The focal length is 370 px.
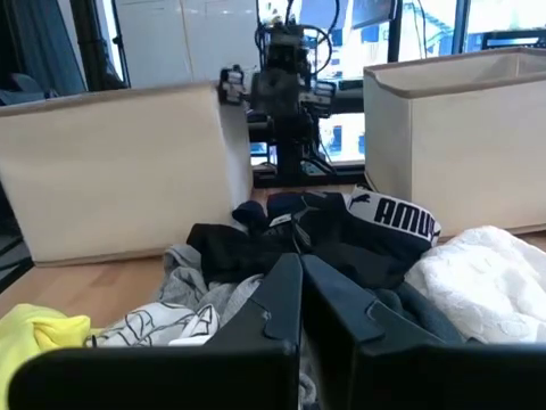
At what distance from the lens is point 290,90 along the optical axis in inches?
21.13

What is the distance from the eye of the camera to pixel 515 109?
1.431 ft

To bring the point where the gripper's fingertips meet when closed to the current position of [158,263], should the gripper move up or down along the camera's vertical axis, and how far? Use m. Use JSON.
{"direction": "down", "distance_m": 0.060}

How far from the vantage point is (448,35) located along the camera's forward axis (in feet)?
11.613

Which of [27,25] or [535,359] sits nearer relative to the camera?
[535,359]

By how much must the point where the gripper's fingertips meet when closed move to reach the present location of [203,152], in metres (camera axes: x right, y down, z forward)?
(-0.092, -0.081, 0.325)

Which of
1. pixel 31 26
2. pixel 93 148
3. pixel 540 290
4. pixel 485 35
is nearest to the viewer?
pixel 540 290

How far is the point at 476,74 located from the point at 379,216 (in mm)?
508

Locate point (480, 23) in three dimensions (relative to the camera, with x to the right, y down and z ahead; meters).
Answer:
(1.949, -1.705, 3.470)

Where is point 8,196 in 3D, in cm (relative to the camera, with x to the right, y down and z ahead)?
(-33.7, -1.1, 46.5)

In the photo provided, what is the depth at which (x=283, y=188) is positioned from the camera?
75.9cm

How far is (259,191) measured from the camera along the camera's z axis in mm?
745

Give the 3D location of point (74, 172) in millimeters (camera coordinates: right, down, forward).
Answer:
(-243, -40, 449)

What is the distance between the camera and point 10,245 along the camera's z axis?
9.949 ft

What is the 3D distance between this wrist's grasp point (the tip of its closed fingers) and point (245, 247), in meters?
0.278

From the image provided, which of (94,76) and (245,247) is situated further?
(94,76)

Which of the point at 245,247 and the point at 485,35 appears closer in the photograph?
the point at 245,247

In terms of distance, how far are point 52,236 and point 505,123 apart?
59.2 cm

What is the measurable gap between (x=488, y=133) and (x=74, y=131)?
49.5 centimetres

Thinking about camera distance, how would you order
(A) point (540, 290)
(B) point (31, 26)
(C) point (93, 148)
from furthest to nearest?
(B) point (31, 26) → (C) point (93, 148) → (A) point (540, 290)

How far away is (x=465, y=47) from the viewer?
356.0 cm

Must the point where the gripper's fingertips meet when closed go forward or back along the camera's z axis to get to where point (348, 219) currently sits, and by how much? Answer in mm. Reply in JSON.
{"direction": "forward", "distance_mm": 275}

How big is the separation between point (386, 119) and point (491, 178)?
0.546ft

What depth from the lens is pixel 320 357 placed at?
82mm

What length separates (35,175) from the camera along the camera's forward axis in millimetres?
453

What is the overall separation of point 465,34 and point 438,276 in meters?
4.014

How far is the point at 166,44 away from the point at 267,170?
3.154 metres
